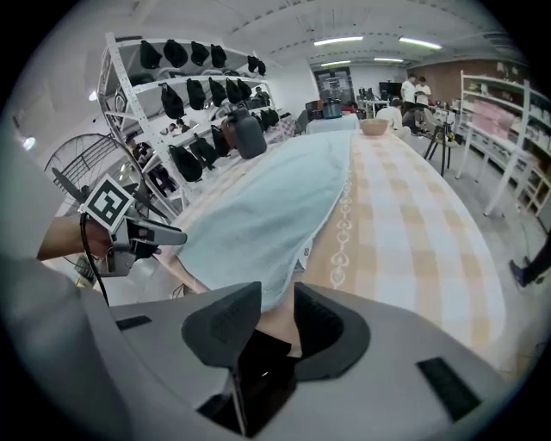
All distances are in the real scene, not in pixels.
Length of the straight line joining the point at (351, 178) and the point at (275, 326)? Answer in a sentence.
I get 26.0 cm.

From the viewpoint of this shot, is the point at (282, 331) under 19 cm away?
Yes.

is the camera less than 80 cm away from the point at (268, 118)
No.

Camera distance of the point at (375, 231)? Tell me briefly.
About 13.6 cm from the camera.

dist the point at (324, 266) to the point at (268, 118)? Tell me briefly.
Close to 191.5 cm.

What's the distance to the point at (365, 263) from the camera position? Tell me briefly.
About 11.5 cm.

